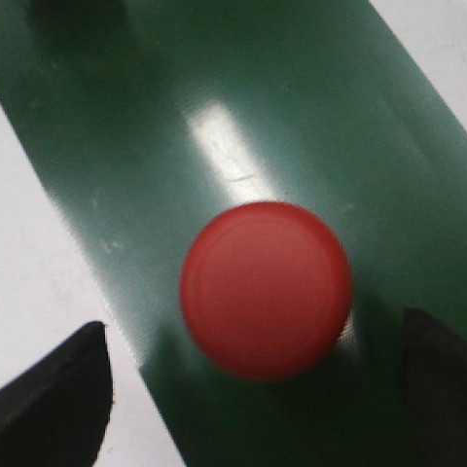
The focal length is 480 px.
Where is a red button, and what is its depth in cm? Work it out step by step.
Position in the image: (267, 282)
Opposite edges: (266, 202), (266, 379)
Apparent span = 379 - 202 = 177 px
Physical span ≈ 4.0 cm
Distance = focal length · physical span / apparent span = 480 · 4.0 / 177 = 10.8 cm
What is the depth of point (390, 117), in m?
0.180
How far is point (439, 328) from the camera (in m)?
0.102
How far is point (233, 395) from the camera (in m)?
0.171
